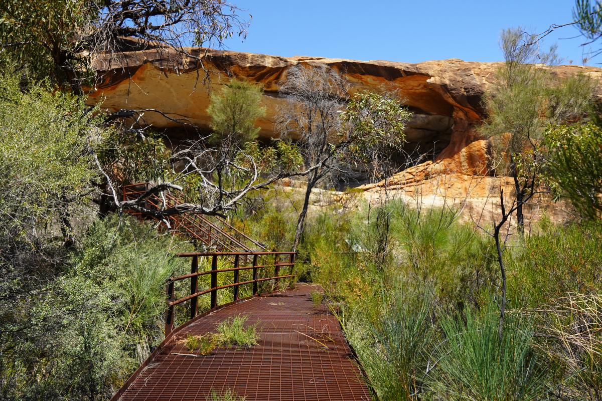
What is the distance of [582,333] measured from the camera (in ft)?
10.9

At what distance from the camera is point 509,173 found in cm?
2131

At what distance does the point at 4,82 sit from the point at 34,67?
1985 millimetres

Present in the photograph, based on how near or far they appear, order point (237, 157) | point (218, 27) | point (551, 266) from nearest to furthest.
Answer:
point (551, 266), point (218, 27), point (237, 157)

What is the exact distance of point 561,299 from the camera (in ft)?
13.9

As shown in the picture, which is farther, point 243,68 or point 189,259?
point 243,68

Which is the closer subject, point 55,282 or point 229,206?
point 55,282

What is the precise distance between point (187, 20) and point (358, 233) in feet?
15.9

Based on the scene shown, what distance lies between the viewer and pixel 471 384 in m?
3.08

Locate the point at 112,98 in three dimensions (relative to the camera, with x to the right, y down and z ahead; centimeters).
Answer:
(-848, -460, 2291)

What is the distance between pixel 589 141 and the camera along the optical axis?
3.93 meters

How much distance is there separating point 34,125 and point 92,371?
2.78 m

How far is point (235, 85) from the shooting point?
2119 cm

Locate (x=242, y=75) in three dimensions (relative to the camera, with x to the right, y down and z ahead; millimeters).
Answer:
(-2568, -5478, 22359)

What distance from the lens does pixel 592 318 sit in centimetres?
348

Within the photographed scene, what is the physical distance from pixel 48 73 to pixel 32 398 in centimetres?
552

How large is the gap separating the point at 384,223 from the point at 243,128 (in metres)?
14.1

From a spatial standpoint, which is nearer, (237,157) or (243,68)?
(237,157)

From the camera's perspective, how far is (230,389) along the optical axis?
3.98m

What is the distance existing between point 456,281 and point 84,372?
4087 mm

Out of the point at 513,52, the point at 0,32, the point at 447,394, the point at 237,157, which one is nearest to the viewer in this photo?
the point at 447,394

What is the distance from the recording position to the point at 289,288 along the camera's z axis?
12.3 meters

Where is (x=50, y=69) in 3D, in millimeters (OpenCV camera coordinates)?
(-4036, -2105, 8195)
